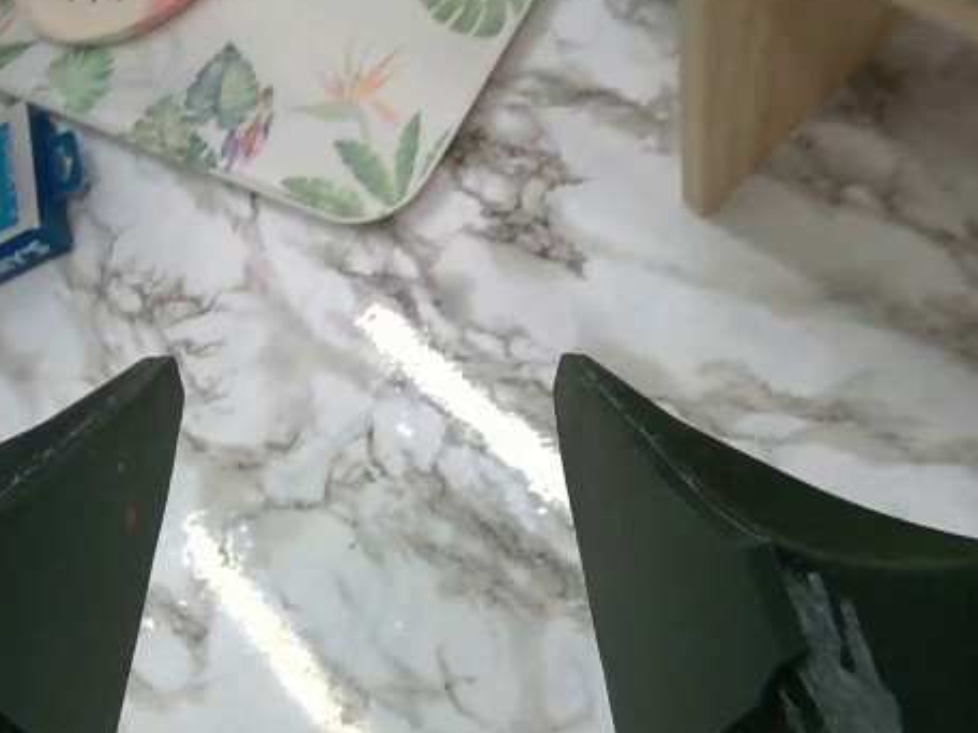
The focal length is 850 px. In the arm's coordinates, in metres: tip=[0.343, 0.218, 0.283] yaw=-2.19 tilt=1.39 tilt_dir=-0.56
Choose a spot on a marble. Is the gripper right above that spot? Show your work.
Marble: at (366, 605)
Going straight down, the gripper lands at: (558, 587)
Gap right in the image ≈ -0.090 m
Gap up in the image ≈ -0.004 m
Image right, in the arm's axes = (cos(yaw), sin(yaw)) = (cos(-2.19), sin(-2.19)) = (-0.580, -0.814)
Image up, in the arm's axes = (-sin(yaw), cos(yaw)) = (0.814, -0.580)
Move = gap right * image right + gap up * image up = -0.090 * (-0.580, -0.814) + (-0.004) * (0.814, -0.580) = (0.049, 0.076) m
Target = tip + move = (0.343, 0.218) + (0.049, 0.076) = (0.392, 0.294) m
Length of the move = sqrt(0.049^2 + 0.076^2) = 0.090 m
Lined up (within 0.02 m)? 0.090 >= 0.02, so no
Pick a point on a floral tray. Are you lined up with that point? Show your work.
Floral tray: at (319, 78)
Going straight down, the gripper lands at: (558, 587)
Gap right in the image ≈ -0.118 m
Gap up in the image ≈ 0.309 m
Image right, in the arm's axes = (cos(yaw), sin(yaw)) = (cos(-2.19), sin(-2.19)) = (-0.580, -0.814)
Image up, in the arm's axes = (-sin(yaw), cos(yaw)) = (0.814, -0.580)
Move = gap right * image right + gap up * image up = -0.118 * (-0.580, -0.814) + 0.309 * (0.814, -0.580) = (0.320, -0.083) m
Target = tip + move = (0.343, 0.218) + (0.320, -0.083) = (0.663, 0.135) m
Length of the move = sqrt(0.320^2 + (-0.083)^2) = 0.331 m
Lined up (within 0.02 m)? 0.331 >= 0.02, so no
